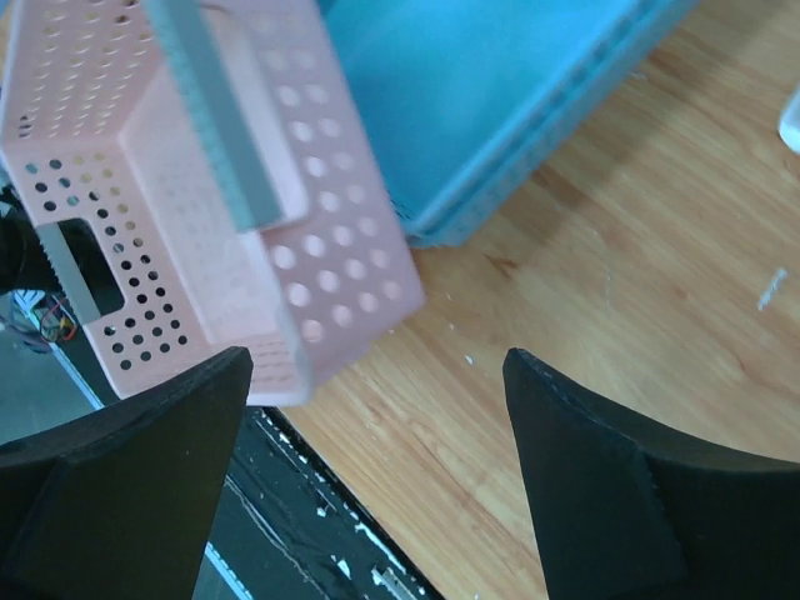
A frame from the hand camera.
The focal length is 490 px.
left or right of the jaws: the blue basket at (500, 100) right
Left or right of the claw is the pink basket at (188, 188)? left
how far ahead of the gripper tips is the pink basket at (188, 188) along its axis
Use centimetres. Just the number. 20.7
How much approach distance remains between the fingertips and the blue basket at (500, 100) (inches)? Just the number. 9.5
